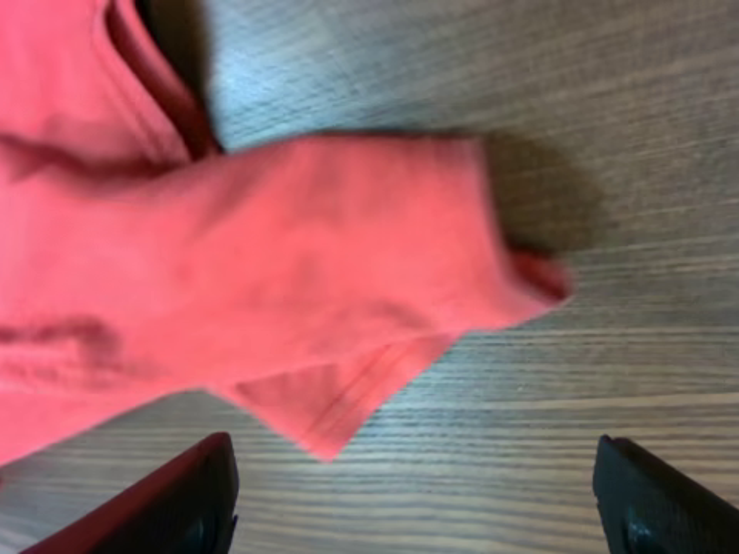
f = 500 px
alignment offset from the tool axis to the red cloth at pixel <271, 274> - left 5.1cm / up 0.4cm
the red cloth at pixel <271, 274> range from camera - 16.3cm
